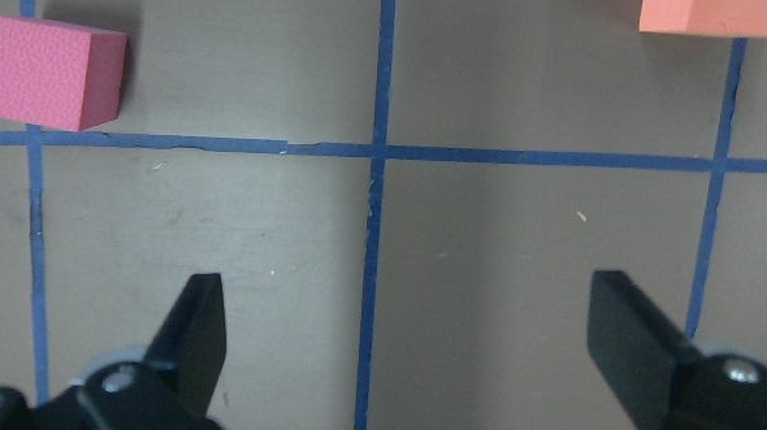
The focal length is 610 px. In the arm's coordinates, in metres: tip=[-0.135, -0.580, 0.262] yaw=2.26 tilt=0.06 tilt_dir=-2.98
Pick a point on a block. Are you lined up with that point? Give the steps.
Block: pixel (52, 73)
Where the gripper would land: (376, 132)
Gap right in the picture ≈ -0.190 m
Gap up in the picture ≈ 0.048 m
Picture right, in the arm's axes = (cos(yaw), sin(yaw)) = (cos(2.26), sin(2.26)) = (-0.636, 0.772)
Picture up, in the arm's axes = (-sin(yaw), cos(yaw)) = (-0.772, -0.636)
Move = gap right × picture right + gap up × picture up = -0.190 × (-0.636, 0.772) + 0.048 × (-0.772, -0.636) = (0.084, -0.177) m
Target = tip + move = (-0.135, -0.580) + (0.084, -0.177) = (-0.051, -0.757) m
Distance to move = √(0.084² + (-0.177)²) = 0.196 m
Lined up (within 0.02 m)? 0.196 ≥ 0.02, so no
